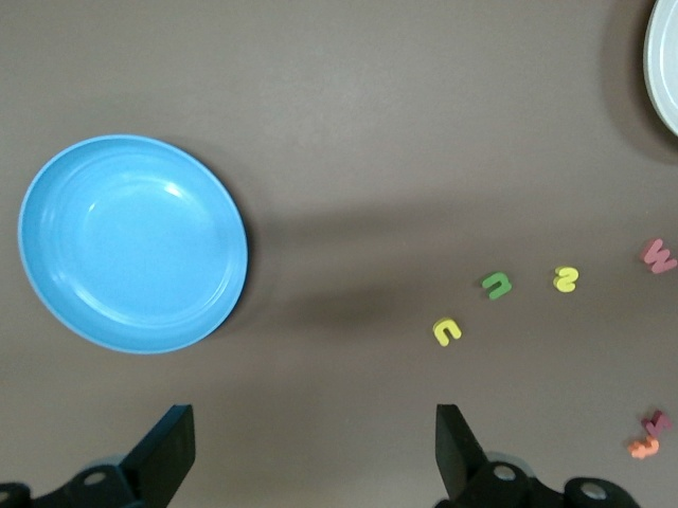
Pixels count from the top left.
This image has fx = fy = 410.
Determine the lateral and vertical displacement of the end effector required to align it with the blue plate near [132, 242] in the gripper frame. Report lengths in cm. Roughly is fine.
Left: 18cm, up: 6cm.
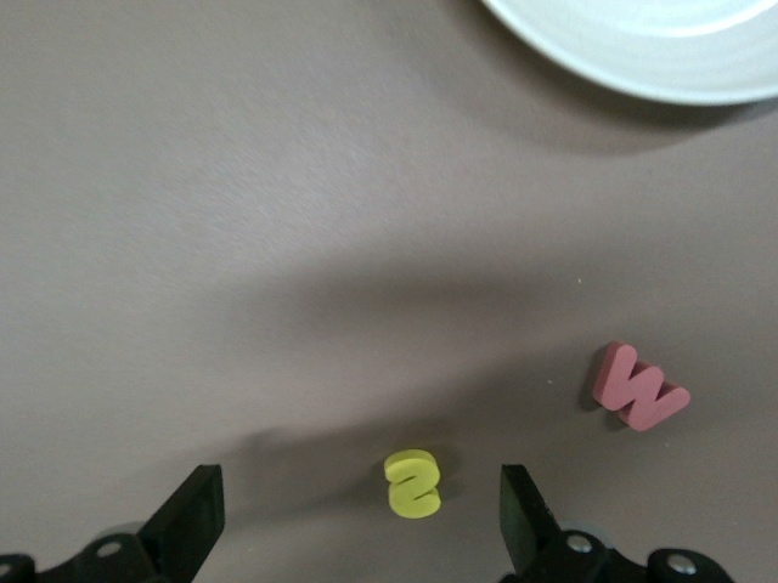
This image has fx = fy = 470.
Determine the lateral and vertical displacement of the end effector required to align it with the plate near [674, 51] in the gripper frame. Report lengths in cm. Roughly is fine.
Right: 11cm, up: 15cm.
